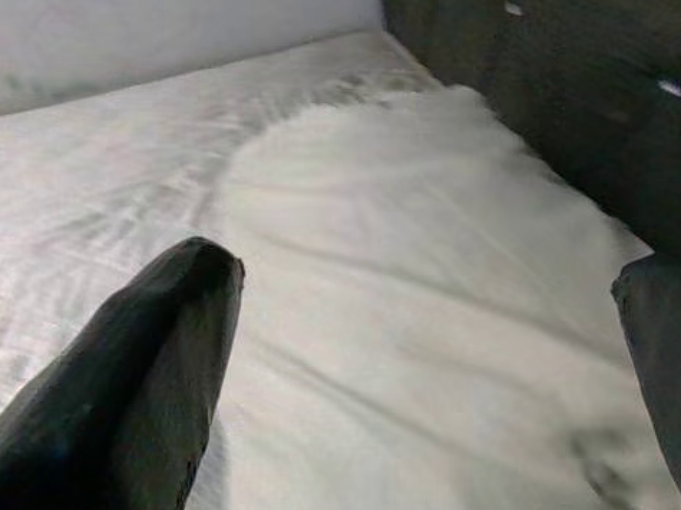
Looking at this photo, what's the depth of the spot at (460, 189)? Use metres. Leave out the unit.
0.420
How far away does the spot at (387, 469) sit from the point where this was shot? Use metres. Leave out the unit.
0.284
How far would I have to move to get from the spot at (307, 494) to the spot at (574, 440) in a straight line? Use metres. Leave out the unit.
0.133
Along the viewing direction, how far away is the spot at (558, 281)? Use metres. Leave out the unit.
0.328
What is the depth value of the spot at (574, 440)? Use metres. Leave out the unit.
0.263
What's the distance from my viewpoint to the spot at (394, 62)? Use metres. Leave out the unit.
1.162
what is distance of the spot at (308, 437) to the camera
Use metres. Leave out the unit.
0.315
